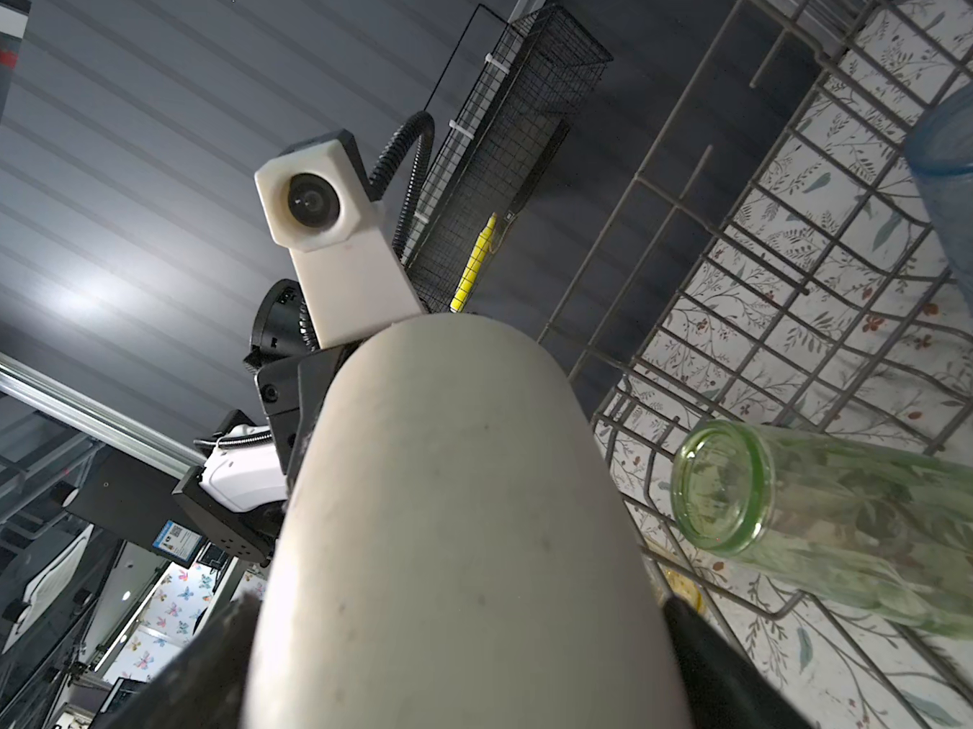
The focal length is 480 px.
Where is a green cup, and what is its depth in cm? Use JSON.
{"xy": [855, 522], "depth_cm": 21.1}
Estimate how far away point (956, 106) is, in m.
0.208
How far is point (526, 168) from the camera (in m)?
0.571
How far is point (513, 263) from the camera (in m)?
0.741
